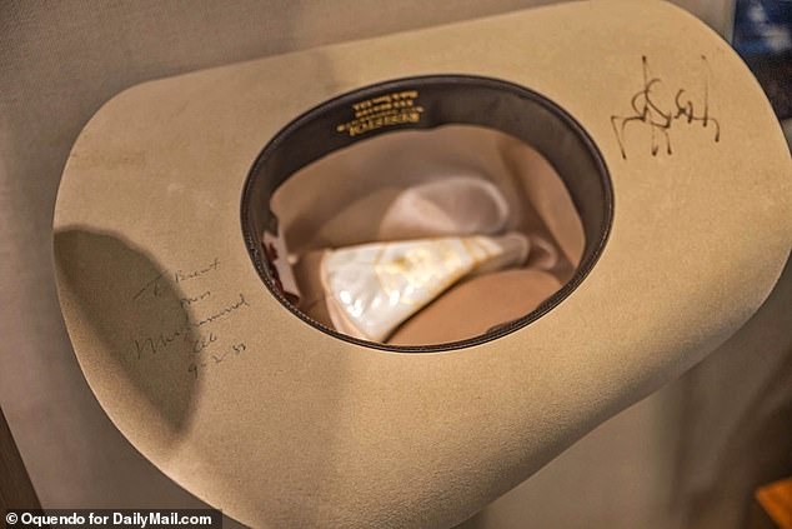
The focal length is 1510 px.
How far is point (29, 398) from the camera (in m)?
0.89
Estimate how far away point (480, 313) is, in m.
0.81
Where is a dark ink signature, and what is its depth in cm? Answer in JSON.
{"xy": [186, 332], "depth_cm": 69.1}
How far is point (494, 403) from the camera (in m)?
0.67
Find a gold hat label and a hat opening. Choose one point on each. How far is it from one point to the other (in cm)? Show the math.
Gold hat label: at (382, 113), depth ≈ 80.2 cm
Hat opening: at (427, 213), depth ≈ 87.3 cm
Offset in the image plane ≈ 5.7 cm
Depth offset = 87.3 - 80.2 = 7.1 cm
Distance = √(offset in the image plane² + depth offset²) = √(5.7² + 7.1²) = 9.1 cm
